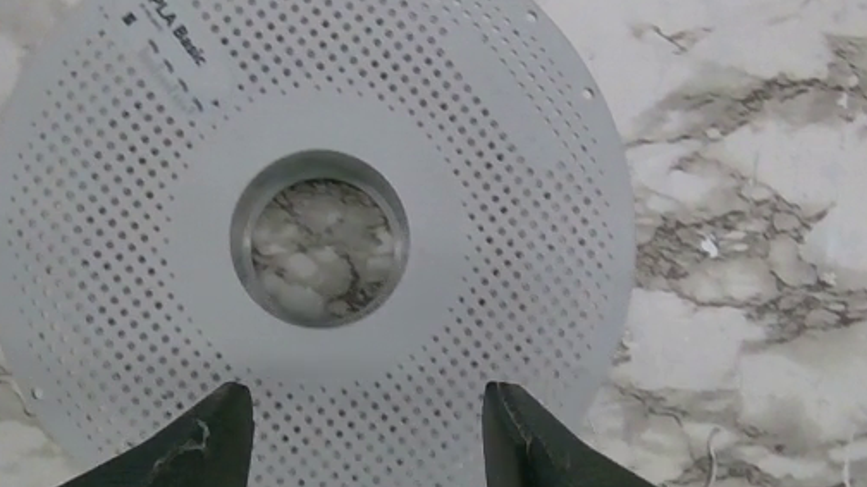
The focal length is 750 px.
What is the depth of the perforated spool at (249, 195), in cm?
22.7
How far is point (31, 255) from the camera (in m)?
0.22
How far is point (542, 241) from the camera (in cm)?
23.4
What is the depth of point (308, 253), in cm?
29.2
